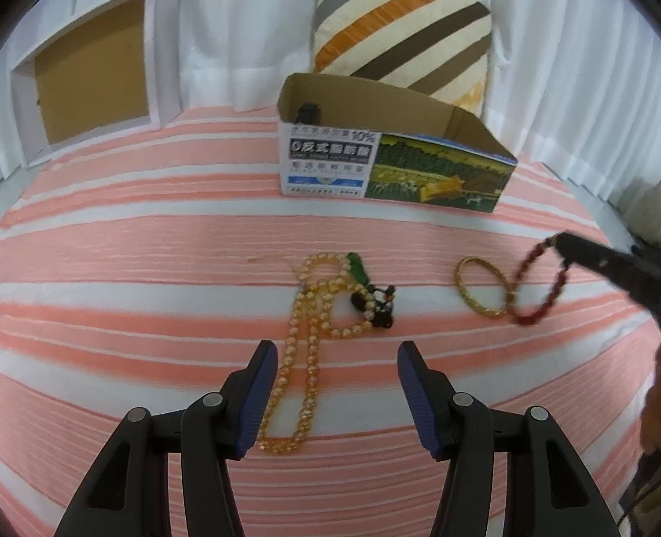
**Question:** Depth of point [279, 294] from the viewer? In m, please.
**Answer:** Maybe 0.191 meters.

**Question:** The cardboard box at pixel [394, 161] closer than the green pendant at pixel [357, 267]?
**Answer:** no

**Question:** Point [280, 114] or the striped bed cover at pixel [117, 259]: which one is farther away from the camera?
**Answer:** My answer is point [280, 114].

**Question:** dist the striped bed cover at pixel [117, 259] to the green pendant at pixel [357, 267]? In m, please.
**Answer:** Just about 0.212 meters.

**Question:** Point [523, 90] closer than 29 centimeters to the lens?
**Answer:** no

